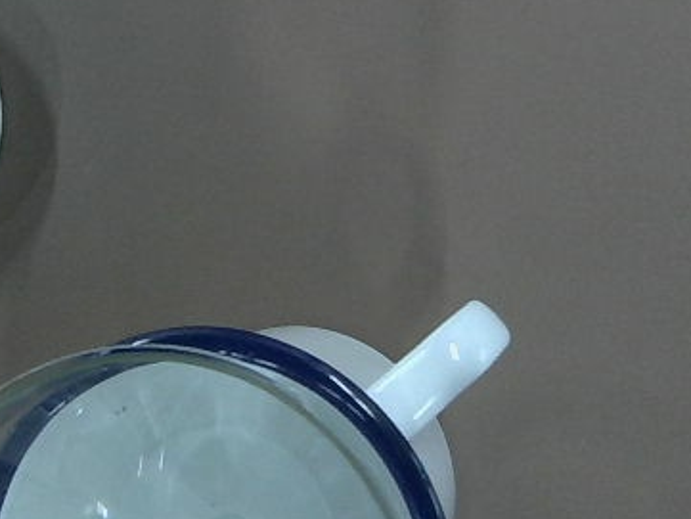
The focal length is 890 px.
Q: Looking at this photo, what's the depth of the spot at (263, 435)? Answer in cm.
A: 19.2 cm or so.
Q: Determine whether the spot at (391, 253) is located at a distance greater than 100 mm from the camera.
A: yes
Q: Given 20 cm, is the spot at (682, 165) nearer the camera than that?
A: no
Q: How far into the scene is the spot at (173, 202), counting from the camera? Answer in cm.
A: 30.1 cm from the camera.
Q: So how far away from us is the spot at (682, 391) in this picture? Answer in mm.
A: Around 272 mm.
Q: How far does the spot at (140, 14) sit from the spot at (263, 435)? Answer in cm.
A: The distance is about 17.5 cm.
